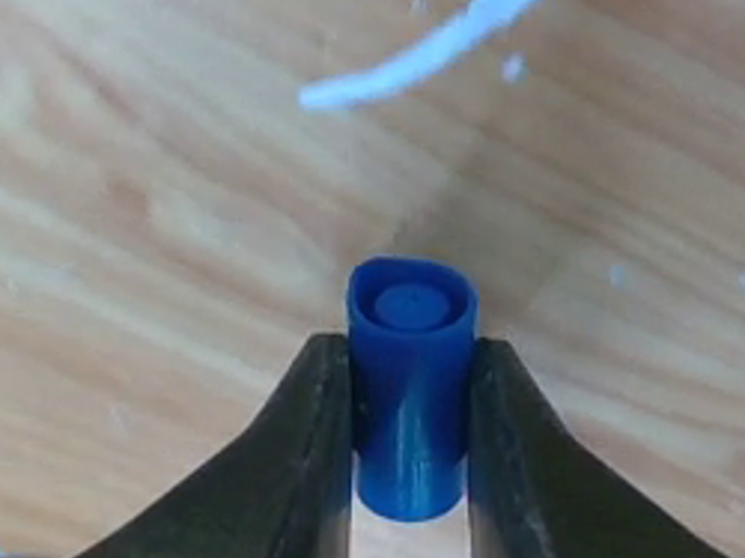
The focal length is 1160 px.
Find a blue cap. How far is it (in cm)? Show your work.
Pixel: (409, 305)
Opposite edges: (411, 258), (411, 520)
Size in pixels = 520 - 258 = 262 px
True size: about 3.2 cm
Distance from the camera = focal length * true size / size in pixels = 1160 * 3.2 / 262 = 14.2 cm
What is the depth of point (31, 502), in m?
0.181
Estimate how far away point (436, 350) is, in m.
0.131
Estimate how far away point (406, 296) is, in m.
0.137
